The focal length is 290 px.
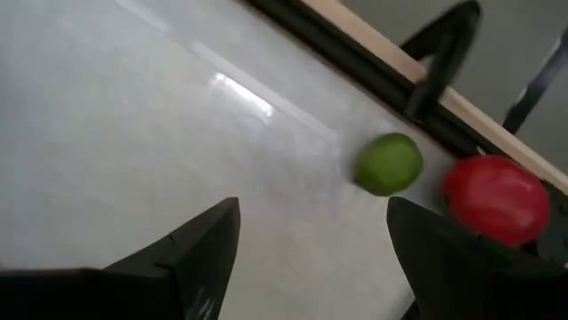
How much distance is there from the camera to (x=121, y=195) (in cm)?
23.9

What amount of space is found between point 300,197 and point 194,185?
89 millimetres

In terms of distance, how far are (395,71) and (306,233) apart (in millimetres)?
152

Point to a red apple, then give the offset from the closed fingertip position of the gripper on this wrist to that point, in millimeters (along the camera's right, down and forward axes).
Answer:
(495,199), offset (126, 6, 79)

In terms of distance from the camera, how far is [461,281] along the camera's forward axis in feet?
0.22

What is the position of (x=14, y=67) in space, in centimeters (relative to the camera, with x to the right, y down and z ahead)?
(-22.0, -7.6, 23.0)

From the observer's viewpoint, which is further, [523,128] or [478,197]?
[523,128]

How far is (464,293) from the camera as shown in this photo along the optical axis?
2.64 inches

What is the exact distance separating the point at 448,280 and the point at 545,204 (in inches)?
6.55

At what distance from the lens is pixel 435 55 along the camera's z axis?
21.4 centimetres

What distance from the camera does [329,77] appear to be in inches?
9.42

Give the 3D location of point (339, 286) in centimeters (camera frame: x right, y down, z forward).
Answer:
(4.5, 10.8, 25.0)

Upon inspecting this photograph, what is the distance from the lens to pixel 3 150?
23.4cm

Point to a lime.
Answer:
[389, 164]

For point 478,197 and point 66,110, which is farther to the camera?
point 66,110

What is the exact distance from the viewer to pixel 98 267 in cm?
24.1

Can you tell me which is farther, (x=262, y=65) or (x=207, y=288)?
(x=262, y=65)

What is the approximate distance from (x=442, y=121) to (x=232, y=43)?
0.595 feet

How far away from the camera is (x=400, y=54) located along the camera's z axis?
0.749 ft
